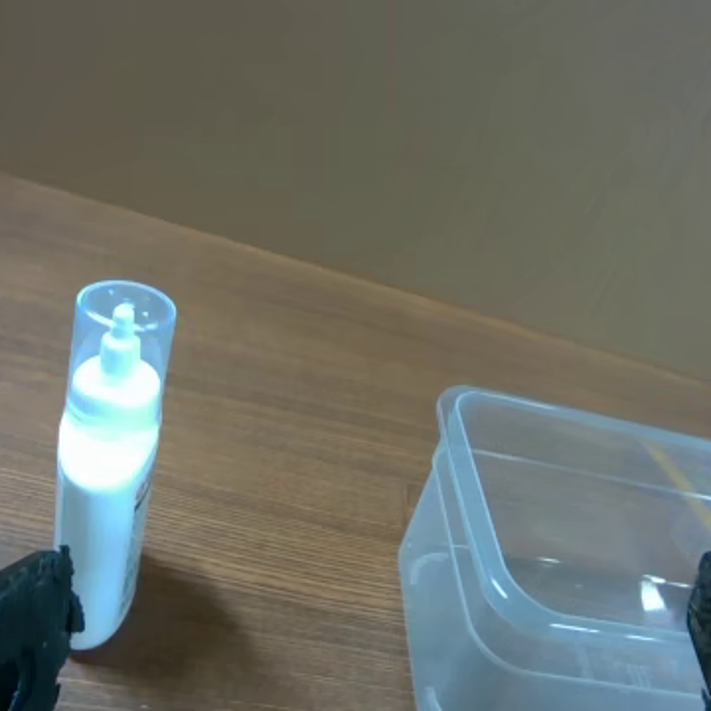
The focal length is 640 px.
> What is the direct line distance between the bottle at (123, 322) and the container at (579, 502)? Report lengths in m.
Estimated: 0.25 m.
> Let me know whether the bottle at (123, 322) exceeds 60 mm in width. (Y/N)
N.
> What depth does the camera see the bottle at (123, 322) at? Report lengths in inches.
Its depth is about 8 in.
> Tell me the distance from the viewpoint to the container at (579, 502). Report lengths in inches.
Looks like 14 in.
